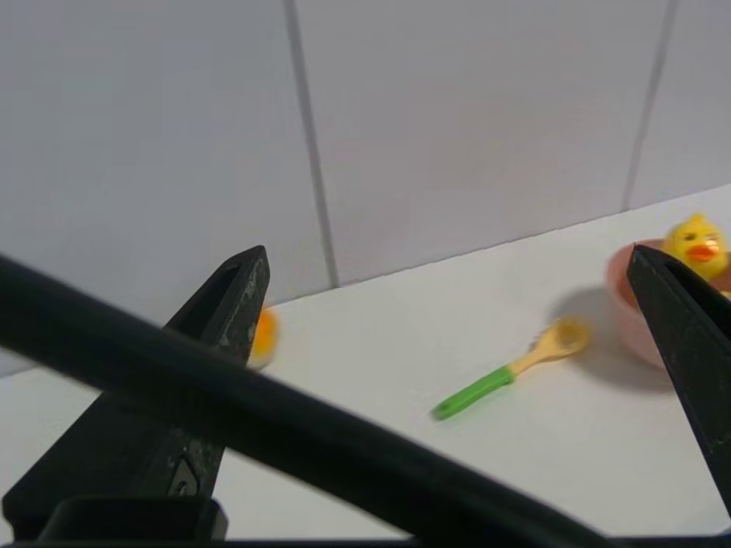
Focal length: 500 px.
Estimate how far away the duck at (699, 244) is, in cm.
40.8
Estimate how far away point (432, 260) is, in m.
0.610
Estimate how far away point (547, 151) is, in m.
0.580
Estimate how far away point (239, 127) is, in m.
0.444
